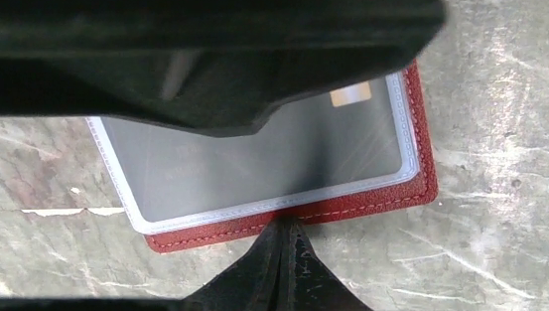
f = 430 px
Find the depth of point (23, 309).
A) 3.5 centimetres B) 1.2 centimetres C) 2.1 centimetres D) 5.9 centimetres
A
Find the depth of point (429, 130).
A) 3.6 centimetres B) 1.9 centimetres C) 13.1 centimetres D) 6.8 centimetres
C
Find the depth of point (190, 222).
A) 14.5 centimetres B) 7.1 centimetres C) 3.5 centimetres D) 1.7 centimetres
A
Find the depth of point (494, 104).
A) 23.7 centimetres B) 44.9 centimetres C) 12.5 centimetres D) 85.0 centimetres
C
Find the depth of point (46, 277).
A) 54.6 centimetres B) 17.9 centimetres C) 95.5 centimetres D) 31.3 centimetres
B
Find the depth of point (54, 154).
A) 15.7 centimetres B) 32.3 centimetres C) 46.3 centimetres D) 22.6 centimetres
A
